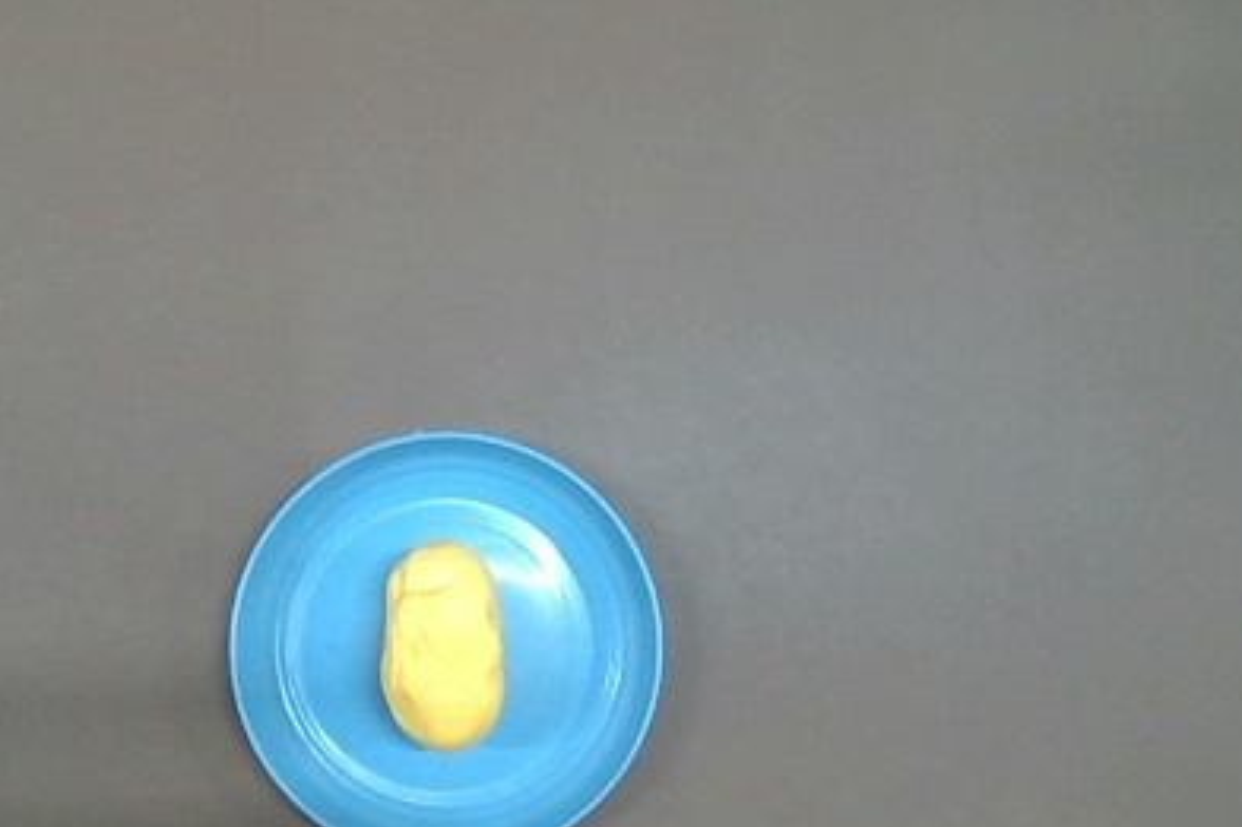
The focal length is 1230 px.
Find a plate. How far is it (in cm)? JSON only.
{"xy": [581, 613], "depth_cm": 57.3}
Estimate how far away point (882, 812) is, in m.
0.58
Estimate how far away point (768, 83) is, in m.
0.58
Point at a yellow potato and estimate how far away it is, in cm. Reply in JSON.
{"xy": [448, 651], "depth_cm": 52.1}
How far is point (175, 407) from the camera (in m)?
0.58
